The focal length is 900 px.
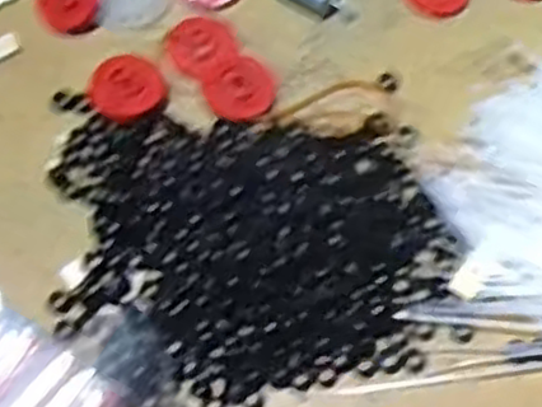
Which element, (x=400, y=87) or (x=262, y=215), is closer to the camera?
(x=262, y=215)

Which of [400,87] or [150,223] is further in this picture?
[400,87]

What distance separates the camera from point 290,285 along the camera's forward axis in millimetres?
348

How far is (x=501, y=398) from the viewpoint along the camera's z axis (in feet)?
1.131

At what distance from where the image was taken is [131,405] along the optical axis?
0.342 meters

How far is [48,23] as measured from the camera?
16.35 inches

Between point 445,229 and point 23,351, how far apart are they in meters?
0.175

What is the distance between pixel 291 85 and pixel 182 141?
0.188 feet

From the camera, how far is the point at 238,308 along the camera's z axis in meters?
0.349

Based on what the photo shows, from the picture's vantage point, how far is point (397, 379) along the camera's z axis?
0.349 m

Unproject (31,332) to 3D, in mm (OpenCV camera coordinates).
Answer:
(-93, 50, 357)

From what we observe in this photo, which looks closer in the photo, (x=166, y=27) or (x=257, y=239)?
(x=257, y=239)

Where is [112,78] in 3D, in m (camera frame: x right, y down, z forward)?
(-0.069, -0.055, 0.398)

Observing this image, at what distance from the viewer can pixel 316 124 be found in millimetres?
392

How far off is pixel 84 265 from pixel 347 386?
0.380 ft

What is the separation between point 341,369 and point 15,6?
22.6 centimetres

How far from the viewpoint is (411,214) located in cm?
36.8

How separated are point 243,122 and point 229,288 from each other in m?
0.080

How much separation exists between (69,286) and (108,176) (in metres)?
0.050

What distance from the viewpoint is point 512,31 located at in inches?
16.22

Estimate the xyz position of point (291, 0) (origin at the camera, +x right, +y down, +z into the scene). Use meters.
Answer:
(0.010, -0.094, 0.416)
